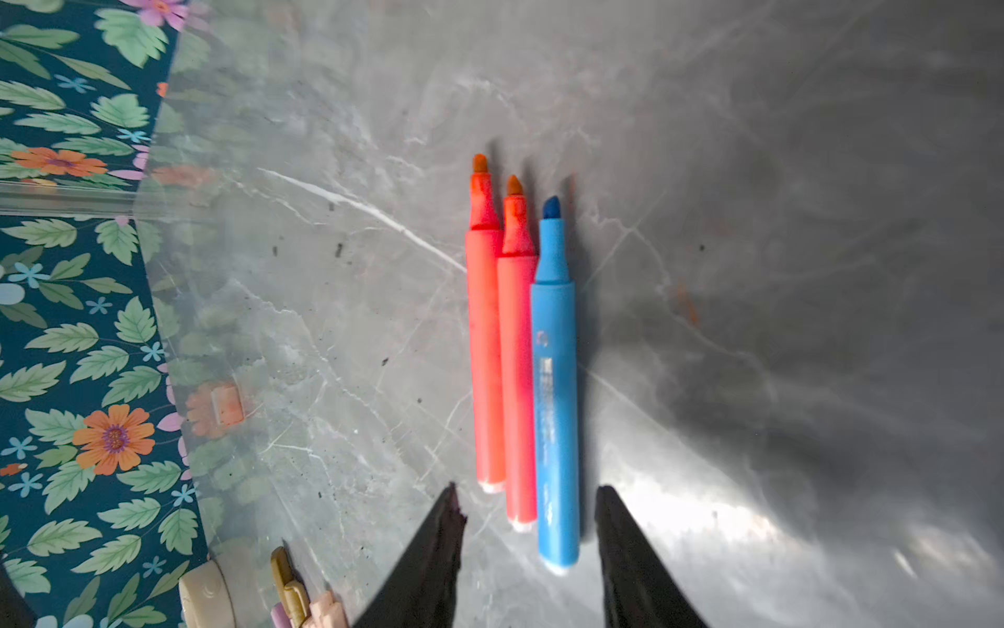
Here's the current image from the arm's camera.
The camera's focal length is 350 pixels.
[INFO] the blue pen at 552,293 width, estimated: 1.4 cm
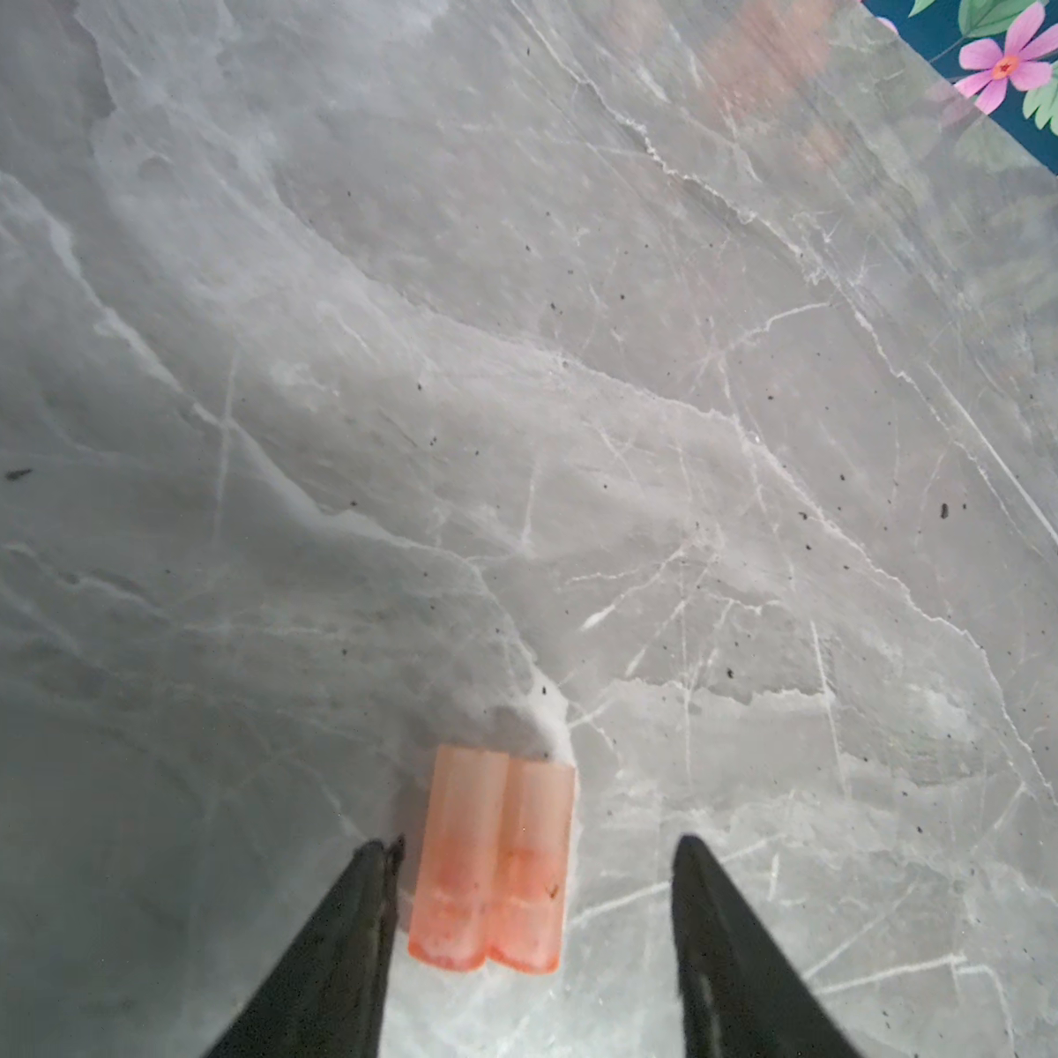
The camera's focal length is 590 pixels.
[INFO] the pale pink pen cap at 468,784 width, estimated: 1.4 cm
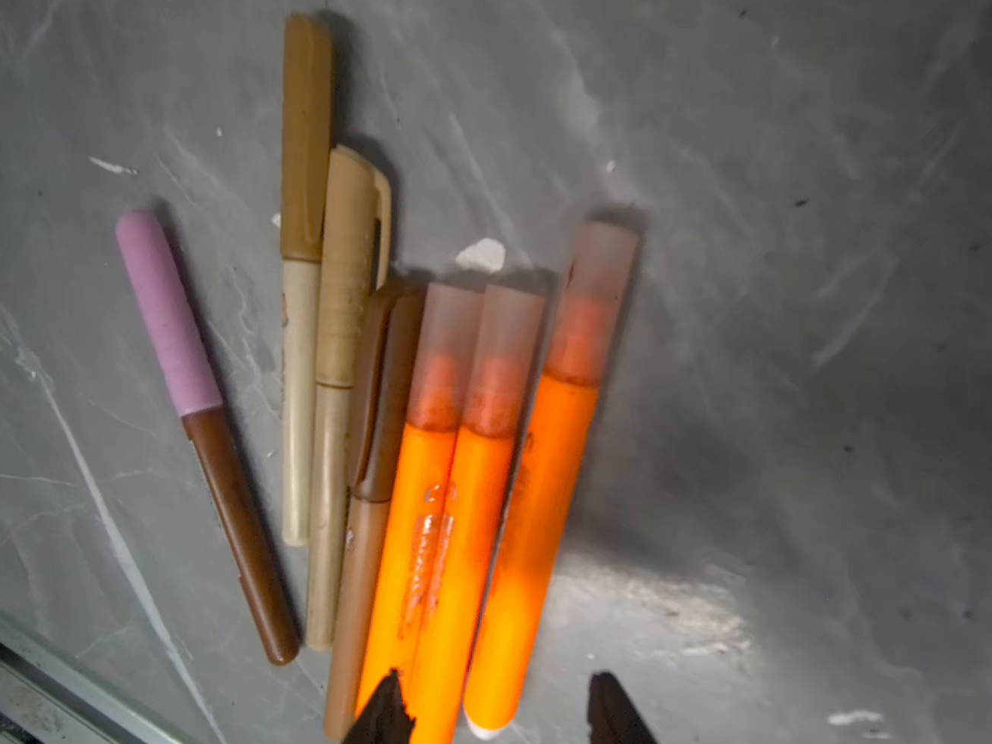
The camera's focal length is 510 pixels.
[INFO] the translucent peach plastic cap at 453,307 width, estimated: 1.4 cm
